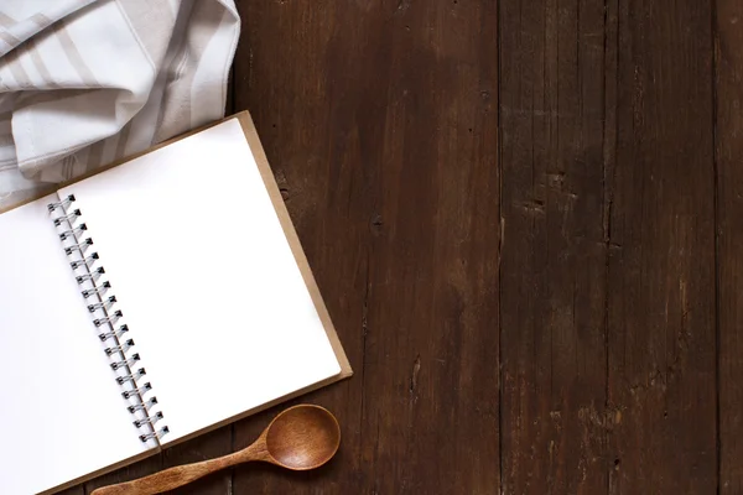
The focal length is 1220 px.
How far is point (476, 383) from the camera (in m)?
0.753
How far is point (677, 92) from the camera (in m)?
0.756
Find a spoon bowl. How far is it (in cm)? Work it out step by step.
Pixel: (302, 437)
Edges: (266, 448), (339, 427)
Span in pixels = √((339 - 266)² + (448 - 427)²) = 76 px
Physical span ≈ 4.6 cm
Distance from the camera = focal length × physical span / span in pixels = 1220 × 4.6 / 76 = 73.8 cm
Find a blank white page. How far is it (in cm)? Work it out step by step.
Pixel: (206, 280)
Edges: (154, 151), (255, 406)
Span in pixels = √((255 - 154)² + (406 - 151)²) = 274 px
Physical span ≈ 16.4 cm
Distance from the camera = focal length × physical span / span in pixels = 1220 × 16.4 / 274 = 73.0 cm
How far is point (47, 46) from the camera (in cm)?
69.6
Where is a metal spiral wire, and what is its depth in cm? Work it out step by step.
Pixel: (107, 318)
Edges: (60, 202), (156, 439)
Span in pixels = √((156 - 60)² + (439 - 202)²) = 256 px
Physical span ≈ 15.3 cm
Distance from the camera = focal length × physical span / span in pixels = 1220 × 15.3 / 256 = 72.9 cm
